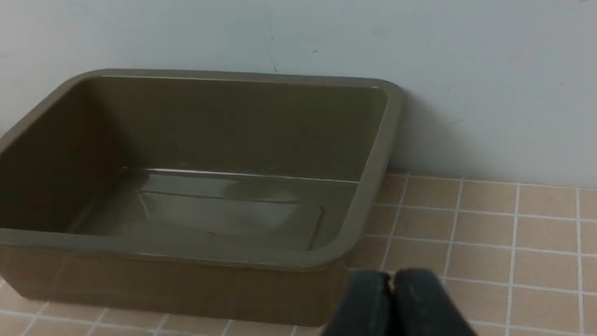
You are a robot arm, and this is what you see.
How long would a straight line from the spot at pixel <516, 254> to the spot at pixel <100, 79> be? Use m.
0.384 metres
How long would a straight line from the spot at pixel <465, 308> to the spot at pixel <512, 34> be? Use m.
0.203 metres
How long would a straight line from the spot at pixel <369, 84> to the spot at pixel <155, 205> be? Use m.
0.213 metres
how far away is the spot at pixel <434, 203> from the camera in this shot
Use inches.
23.8 inches
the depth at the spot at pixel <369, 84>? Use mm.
590 millimetres
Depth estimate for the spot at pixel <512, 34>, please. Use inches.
21.0 inches
